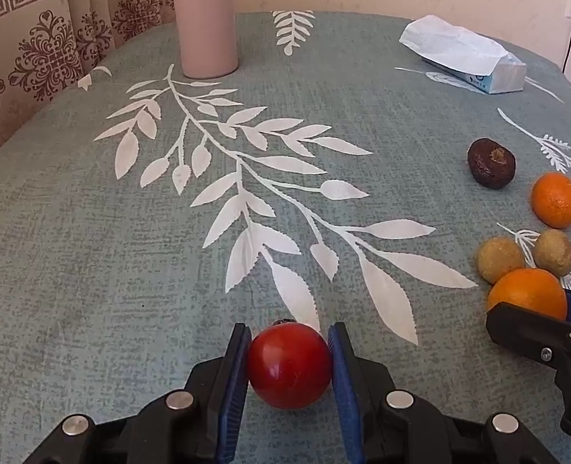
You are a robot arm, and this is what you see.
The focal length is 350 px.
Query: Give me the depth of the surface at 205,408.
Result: 0.075 m
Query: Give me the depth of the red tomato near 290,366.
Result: 0.100 m
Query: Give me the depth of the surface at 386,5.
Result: 0.934 m
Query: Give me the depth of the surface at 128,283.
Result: 0.159 m
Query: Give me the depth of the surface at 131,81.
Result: 0.339 m
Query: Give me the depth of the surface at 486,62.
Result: 0.312 m
